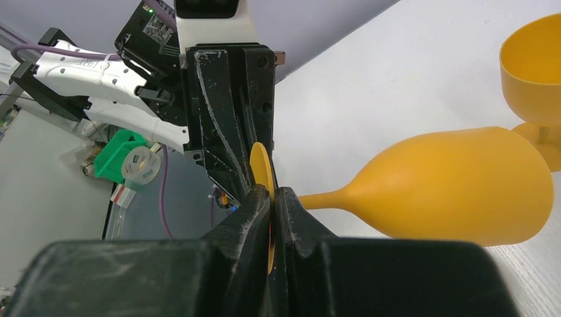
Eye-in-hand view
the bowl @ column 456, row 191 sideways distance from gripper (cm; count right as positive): 10.1
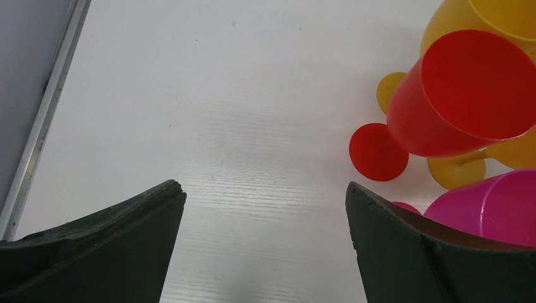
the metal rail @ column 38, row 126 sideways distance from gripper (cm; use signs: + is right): -28.5
